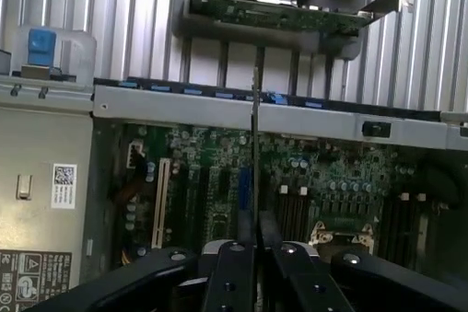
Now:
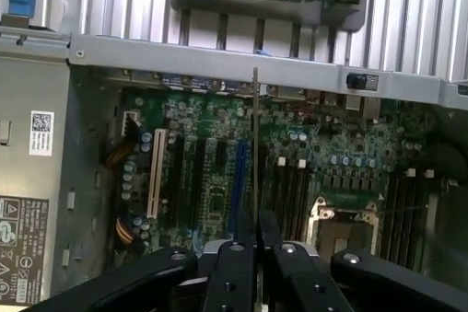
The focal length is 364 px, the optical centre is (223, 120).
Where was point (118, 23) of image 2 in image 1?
[119, 51]
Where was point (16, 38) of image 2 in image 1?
[37, 90]
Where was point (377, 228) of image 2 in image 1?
[372, 249]
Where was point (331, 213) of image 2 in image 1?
[329, 237]
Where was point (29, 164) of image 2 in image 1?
[52, 217]
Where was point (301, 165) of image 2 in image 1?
[303, 192]
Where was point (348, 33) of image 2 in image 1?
[345, 61]
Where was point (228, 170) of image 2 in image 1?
[230, 198]
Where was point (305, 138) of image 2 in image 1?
[306, 165]
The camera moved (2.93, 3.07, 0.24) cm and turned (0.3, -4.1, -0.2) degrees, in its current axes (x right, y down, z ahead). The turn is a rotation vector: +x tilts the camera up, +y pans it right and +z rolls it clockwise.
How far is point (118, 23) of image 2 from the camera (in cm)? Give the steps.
Same point in image 1: (119, 51)
Lens distortion: small
Corrected for the turn = (119, 51) rotated by (-0.3, 4.1, 0.2) degrees = (147, 54)
Shift in y = 54 − 23 = 31 px
Pixels from centre = 54 − 120 = -66 px
Depth = (focal length × move down − pixels from centre × move ahead) ÷ shift = (364 × 3.07 − (-66) × 0.24) ÷ 31 = (1117.48 − (-15.84)) ÷ 31 = 1133.32 ÷ 31 = 36.6 cm
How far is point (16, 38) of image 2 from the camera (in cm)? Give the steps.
Same point in image 1: (37, 90)
Lens distortion: small
Corrected for the turn = (37, 90) rotated by (-0.3, 4.1, 0.2) degrees = (69, 92)
Shift in y = 92 − 38 = 54 px
Pixels from centre = 92 − 120 = -28 px
Depth = (focal length × move down − pixels from centre × move ahead) ÷ shift = (364 × 3.07 − (-28) × 0.24) ÷ 54 = (1117.48 − (-6.72)) ÷ 54 = 1124.2 ÷ 54 = 20.8 cm
